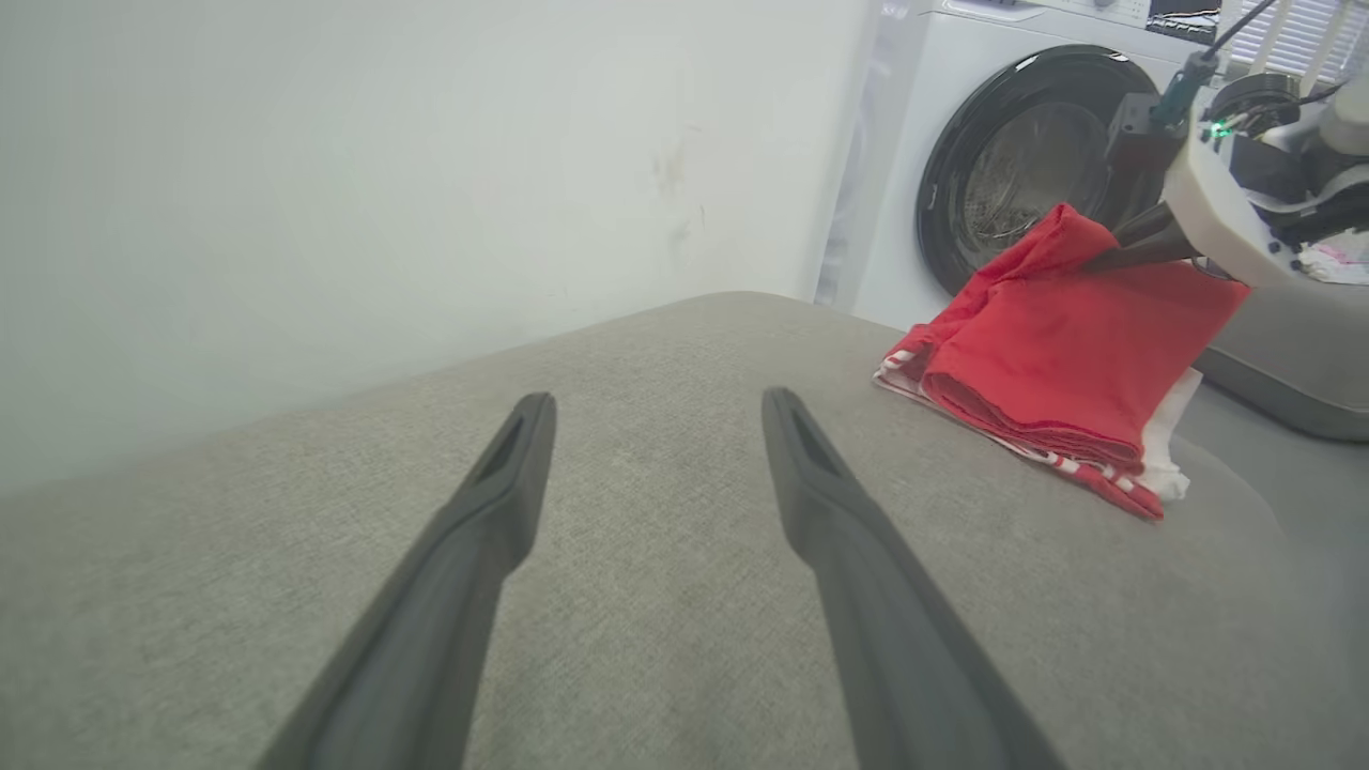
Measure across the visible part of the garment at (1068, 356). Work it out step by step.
True span ≈ 13.0 cm
Edges: (1019, 454), (1113, 269)
Span in pixels = sqrt((1113 - 1019)^2 + (454 - 269)^2) = 208 px
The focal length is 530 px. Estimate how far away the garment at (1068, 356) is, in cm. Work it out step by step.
Depth = focal length * true span / span in pixels = 530 * 13.0 / 208 = 33.1 cm
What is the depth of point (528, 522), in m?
0.086
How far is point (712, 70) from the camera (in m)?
0.696
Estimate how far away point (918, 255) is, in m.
1.020
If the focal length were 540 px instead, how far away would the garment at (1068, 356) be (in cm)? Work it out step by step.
Depth = focal length * true span / span in pixels = 540 * 13.0 / 208 = 33.8 cm
